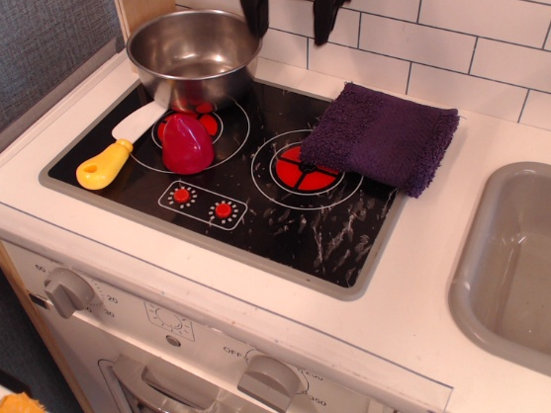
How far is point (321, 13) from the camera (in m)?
0.48
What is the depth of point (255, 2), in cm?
49.5
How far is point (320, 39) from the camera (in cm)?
50.2
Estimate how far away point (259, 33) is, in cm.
52.0
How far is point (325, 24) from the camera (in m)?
0.49
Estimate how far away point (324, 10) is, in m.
0.48
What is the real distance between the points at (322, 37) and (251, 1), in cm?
6.5
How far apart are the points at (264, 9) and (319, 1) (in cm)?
6.4
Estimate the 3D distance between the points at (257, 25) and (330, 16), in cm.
6.6
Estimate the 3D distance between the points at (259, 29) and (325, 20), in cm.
6.4
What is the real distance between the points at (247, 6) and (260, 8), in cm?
1.6
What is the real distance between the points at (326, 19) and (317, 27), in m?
0.01
